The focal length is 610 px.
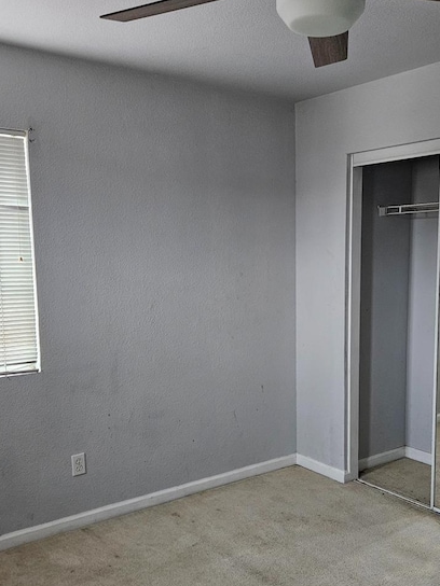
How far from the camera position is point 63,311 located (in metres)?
3.26

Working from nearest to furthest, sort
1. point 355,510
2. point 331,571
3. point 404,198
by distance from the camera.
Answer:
point 331,571
point 355,510
point 404,198

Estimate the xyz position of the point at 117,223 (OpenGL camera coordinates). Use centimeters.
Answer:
(-56, 38, -340)

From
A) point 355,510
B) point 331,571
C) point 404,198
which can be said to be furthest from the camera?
point 404,198

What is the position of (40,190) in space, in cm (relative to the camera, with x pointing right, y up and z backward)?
(-90, 51, -316)

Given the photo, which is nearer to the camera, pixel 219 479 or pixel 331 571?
pixel 331 571

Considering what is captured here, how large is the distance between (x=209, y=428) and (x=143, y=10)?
2.64 meters

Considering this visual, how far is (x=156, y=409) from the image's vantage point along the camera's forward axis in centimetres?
359

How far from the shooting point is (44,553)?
306 centimetres

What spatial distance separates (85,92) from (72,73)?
0.34ft

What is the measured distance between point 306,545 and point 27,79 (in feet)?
8.91

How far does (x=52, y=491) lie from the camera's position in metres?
3.26

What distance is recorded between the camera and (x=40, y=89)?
3.15 m

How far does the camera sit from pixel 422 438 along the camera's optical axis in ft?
13.5

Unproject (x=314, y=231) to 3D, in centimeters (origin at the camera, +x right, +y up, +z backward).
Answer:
(63, 41, -400)

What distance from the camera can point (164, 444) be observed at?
363cm

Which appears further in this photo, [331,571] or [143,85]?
[143,85]

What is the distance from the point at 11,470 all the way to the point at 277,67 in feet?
8.21

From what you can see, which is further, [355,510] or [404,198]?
[404,198]

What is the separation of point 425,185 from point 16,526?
321 cm

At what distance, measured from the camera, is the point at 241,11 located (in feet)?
8.13

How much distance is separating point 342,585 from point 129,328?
175 cm

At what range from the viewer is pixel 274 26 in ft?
8.64
